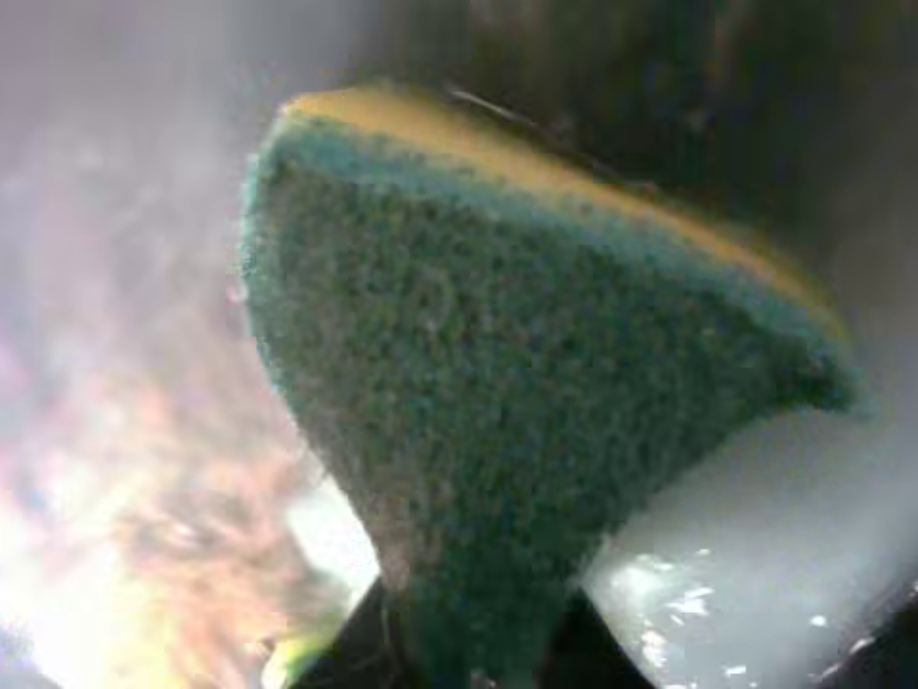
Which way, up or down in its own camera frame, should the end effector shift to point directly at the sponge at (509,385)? up
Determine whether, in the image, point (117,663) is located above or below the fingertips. below
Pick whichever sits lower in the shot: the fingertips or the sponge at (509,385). the fingertips
